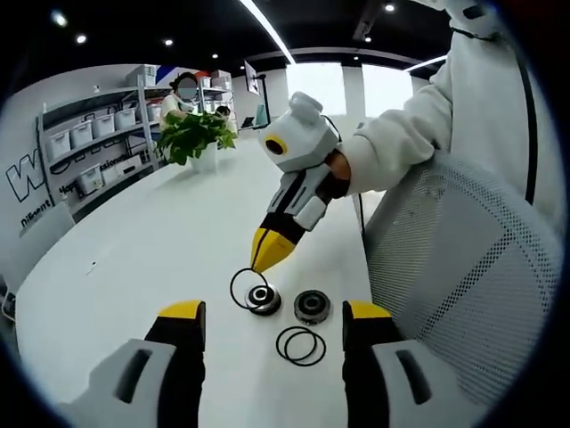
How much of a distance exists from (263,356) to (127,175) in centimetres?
243.7

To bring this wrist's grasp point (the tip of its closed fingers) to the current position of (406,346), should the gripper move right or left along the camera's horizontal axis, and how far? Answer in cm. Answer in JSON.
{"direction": "right", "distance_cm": 4.7}

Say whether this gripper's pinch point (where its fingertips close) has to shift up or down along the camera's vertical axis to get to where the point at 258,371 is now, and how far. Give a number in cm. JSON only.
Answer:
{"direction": "down", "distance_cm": 10.0}

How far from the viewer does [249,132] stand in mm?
2044

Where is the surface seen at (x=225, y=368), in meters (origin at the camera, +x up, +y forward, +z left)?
(-0.161, 0.147, 0.059)

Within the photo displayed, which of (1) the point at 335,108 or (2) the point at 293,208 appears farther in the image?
(1) the point at 335,108

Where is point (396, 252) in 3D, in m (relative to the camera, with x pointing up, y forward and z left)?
(-0.052, 0.240, -0.172)

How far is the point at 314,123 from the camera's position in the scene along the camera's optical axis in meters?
0.179

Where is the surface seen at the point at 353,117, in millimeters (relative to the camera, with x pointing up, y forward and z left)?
(2883, 4606, -2072)

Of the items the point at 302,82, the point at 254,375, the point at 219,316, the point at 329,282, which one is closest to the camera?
the point at 254,375

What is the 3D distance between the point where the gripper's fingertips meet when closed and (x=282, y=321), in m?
0.106

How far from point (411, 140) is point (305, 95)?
0.530 feet

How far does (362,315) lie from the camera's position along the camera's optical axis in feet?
0.273

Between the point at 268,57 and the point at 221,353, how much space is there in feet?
19.862

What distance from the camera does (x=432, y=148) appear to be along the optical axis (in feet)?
0.647

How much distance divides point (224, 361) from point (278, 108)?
19.502ft

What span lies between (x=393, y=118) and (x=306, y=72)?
5760 mm

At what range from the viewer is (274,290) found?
8.70 inches

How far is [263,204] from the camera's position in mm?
462

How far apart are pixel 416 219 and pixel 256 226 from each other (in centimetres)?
29.2

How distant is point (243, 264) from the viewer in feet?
0.950

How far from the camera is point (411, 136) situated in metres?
0.201

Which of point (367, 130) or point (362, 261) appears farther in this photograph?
point (362, 261)

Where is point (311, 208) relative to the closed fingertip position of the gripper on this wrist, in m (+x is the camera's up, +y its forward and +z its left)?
(0.067, 0.065, -0.025)

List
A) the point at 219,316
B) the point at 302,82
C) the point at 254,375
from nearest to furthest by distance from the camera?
1. the point at 254,375
2. the point at 219,316
3. the point at 302,82

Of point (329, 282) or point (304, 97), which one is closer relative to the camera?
point (304, 97)

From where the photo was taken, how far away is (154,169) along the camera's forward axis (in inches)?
82.82
